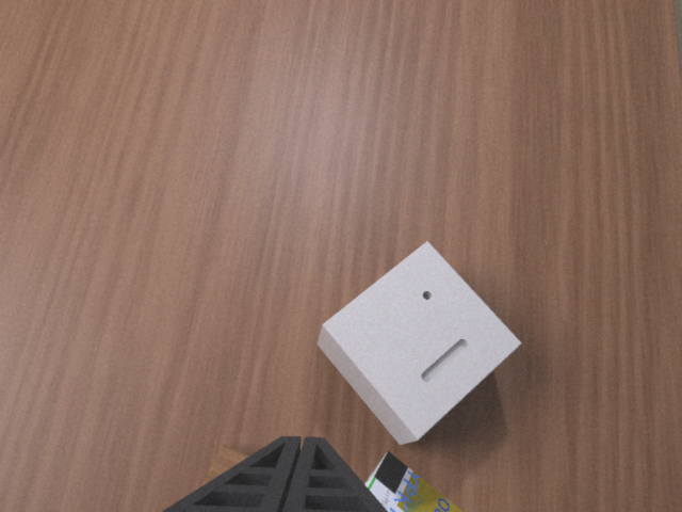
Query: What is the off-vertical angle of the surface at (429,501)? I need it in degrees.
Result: 50
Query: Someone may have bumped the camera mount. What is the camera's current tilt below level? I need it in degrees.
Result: 69
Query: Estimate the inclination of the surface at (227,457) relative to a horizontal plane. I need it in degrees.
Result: 0
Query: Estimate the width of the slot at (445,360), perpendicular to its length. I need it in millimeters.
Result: 6
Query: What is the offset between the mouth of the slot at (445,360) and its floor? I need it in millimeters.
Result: 3
